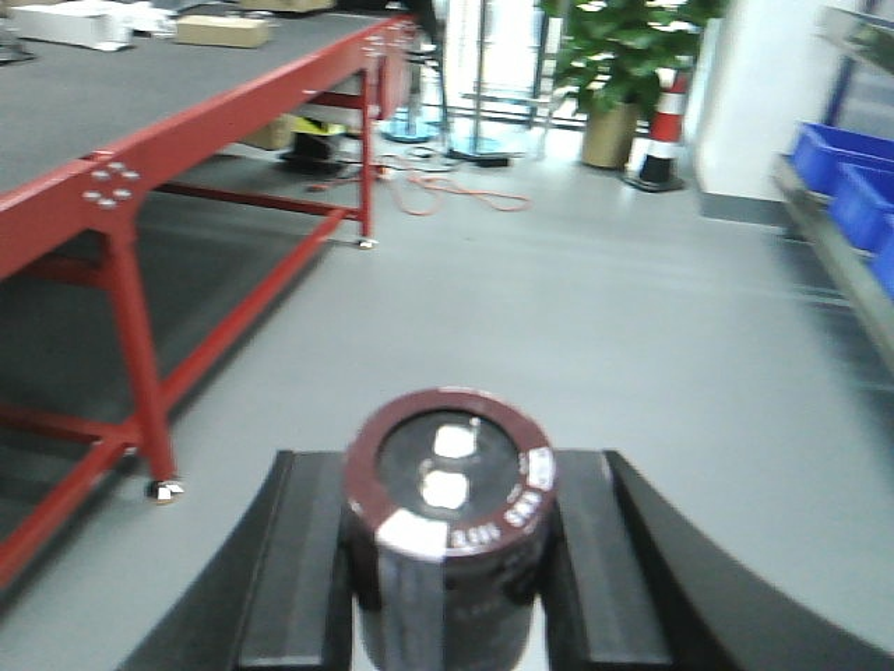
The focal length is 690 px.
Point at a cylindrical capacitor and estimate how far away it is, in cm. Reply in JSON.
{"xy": [449, 469], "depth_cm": 10.0}
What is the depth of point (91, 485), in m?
1.395
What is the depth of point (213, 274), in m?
2.381
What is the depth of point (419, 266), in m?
2.508
